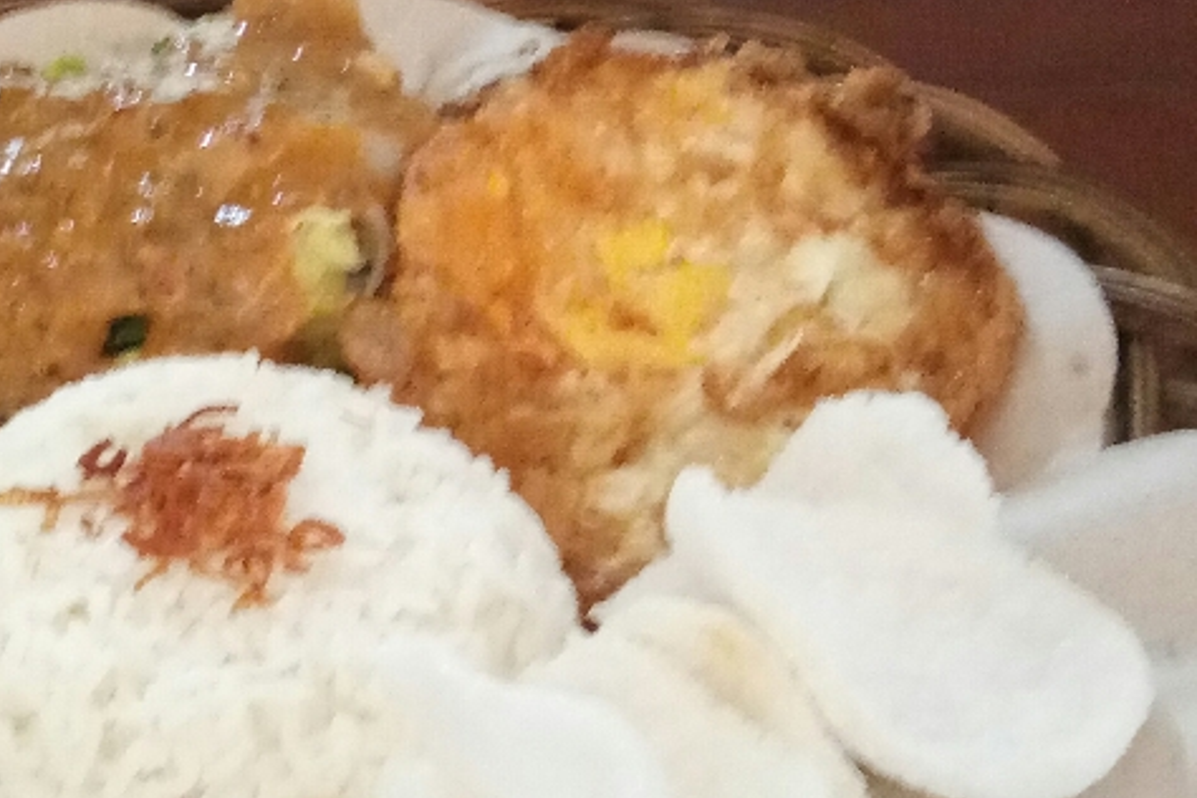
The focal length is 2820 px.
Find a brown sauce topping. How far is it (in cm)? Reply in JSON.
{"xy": [89, 220], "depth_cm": 43.6}
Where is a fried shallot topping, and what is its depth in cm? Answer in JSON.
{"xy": [198, 503], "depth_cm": 40.0}
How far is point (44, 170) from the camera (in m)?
0.439
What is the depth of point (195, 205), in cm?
43.9
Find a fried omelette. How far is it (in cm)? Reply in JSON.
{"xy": [672, 279], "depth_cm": 43.4}
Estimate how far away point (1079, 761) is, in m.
0.350
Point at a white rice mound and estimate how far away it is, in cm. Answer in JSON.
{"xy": [180, 680], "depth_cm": 38.7}
